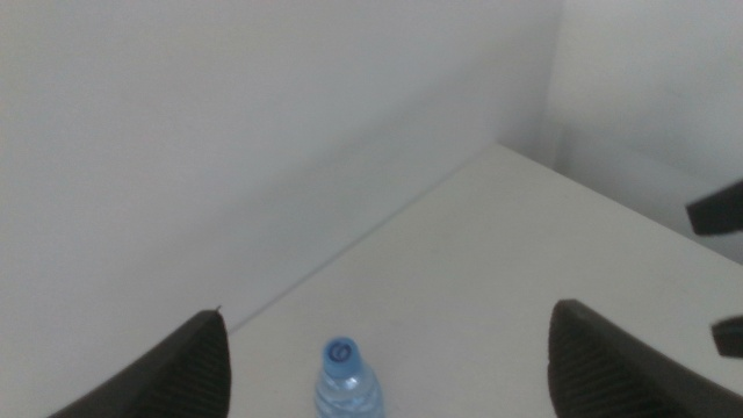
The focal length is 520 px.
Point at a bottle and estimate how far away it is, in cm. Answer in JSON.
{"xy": [346, 388], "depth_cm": 44.6}
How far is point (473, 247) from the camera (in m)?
0.74
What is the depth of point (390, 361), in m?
0.62
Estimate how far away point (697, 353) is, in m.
0.59
